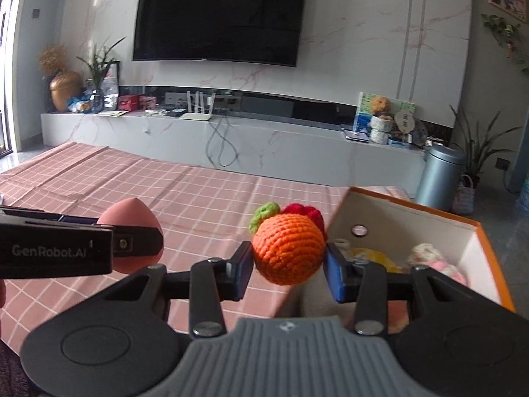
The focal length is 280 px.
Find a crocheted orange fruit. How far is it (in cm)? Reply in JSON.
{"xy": [289, 248], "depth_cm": 11.8}
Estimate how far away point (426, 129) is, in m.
1.76
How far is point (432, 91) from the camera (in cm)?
165.6
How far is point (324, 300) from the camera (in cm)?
25.7
